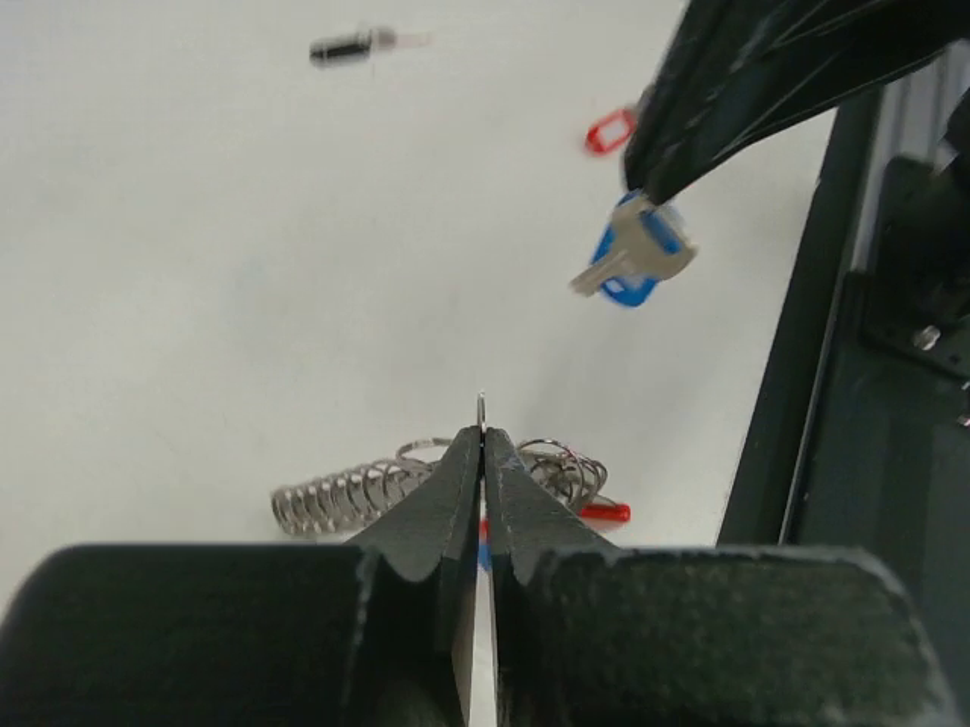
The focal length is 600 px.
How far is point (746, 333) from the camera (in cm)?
36.8
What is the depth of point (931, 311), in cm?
38.1
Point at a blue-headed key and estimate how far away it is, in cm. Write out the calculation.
Location: (644, 250)
Opposite edges: (602, 238), (669, 277)
Span in the image = √((669 − 602)² + (277 − 238)²) = 78 px
Physical span ≈ 2.2 cm
Distance from the camera = focal length × physical span ÷ span in the image = 600 × 2.2 ÷ 78 = 16.9 cm
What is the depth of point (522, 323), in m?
0.355
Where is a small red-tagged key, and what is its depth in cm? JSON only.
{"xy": [608, 135], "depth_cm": 44.1}
